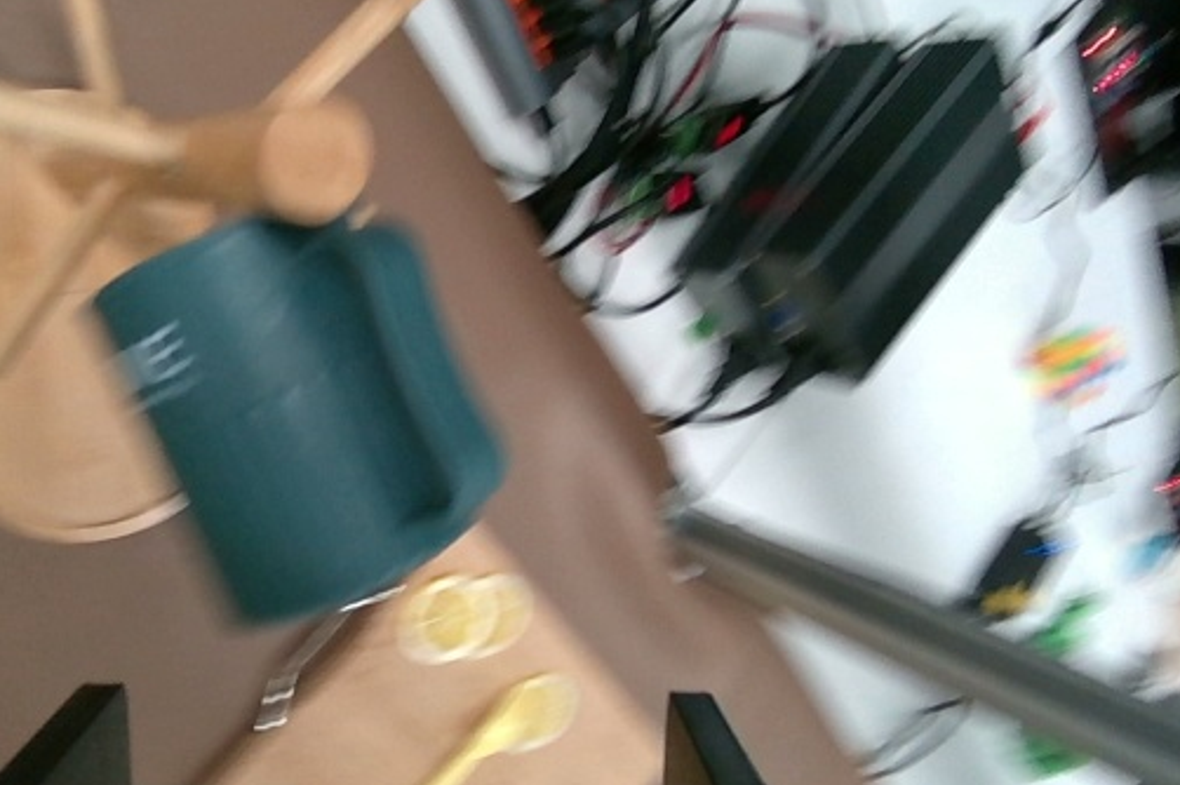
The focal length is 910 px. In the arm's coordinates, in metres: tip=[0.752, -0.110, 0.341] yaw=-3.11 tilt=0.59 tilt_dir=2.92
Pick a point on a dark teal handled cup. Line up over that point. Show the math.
Dark teal handled cup: at (320, 428)
Spot straight below the gripper: (231, 576)
Offset right in the image ≈ 0.018 m
Offset up in the image ≈ 0.041 m
Image right, in the arm's axes = (cos(yaw), sin(yaw)) = (cos(-3.11), sin(-3.11)) = (-1.000, -0.032)
Image up, in the arm's axes = (-sin(yaw), cos(yaw)) = (0.032, -1.000)
Move = offset right × image right + offset up × image up = 0.018 × (-1.000, -0.032) + 0.041 × (0.032, -1.000) = (-0.017, -0.042) m
New position = tip + move = (0.752, -0.110) + (-0.017, -0.042) = (0.735, -0.152) m
Distance to move = √((-0.017)² + (-0.042)²) = 0.045 m
Lined up before the move (within 0.02 m)? 0.045 ≥ 0.02, so no
